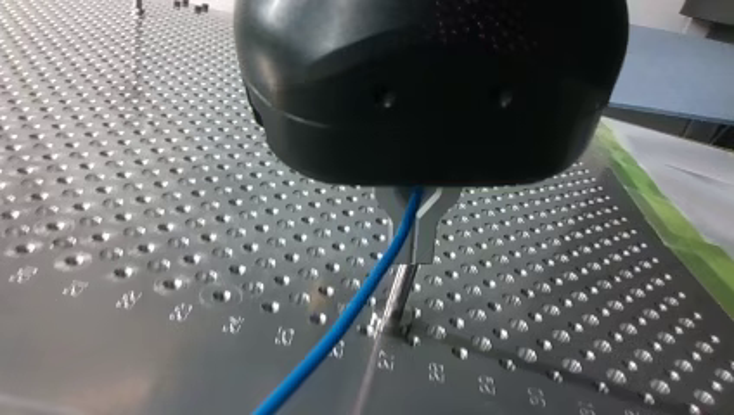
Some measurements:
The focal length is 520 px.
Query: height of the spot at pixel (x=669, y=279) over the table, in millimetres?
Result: 0
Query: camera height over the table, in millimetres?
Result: 136
